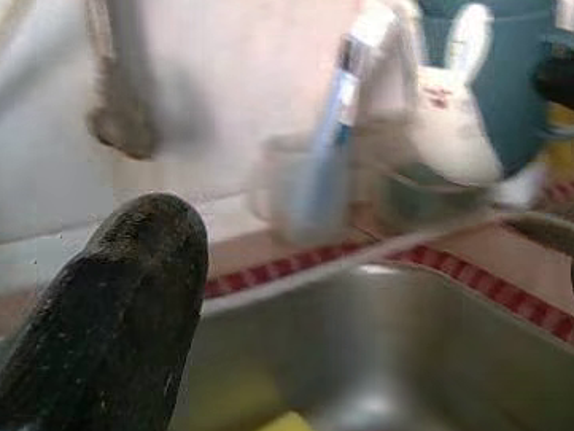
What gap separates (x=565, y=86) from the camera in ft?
0.924

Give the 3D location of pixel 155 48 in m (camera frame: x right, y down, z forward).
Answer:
(-0.096, -0.123, 0.475)

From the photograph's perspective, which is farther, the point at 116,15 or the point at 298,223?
the point at 298,223

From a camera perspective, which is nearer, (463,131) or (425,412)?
(463,131)

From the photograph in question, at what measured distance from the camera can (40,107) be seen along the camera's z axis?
452 millimetres

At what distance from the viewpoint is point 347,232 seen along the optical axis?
524 millimetres

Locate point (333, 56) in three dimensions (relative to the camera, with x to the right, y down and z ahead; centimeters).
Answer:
(3.9, -13.7, 54.4)

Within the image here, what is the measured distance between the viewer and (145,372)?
0.258ft

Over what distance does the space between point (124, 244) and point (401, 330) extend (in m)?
0.442

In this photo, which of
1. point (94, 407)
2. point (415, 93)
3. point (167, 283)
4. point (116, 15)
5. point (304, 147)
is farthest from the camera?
point (304, 147)

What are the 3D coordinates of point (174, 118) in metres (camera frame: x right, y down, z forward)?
(-0.085, -0.075, 0.497)

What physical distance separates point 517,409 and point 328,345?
0.152 metres

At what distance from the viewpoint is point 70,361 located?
65 mm

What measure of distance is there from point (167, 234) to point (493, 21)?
0.240 metres

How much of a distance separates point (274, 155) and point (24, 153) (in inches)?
6.90

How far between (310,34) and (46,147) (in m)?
0.223

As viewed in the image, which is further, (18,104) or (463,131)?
(18,104)

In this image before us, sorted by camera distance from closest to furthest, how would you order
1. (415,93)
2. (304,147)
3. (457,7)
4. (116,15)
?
(457,7) < (415,93) < (116,15) < (304,147)

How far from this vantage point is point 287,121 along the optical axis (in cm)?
54.2

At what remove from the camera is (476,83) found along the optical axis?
0.979ft

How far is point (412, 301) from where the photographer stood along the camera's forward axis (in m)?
0.493

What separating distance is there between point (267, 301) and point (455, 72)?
238 millimetres

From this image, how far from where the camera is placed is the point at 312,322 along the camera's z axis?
0.499m
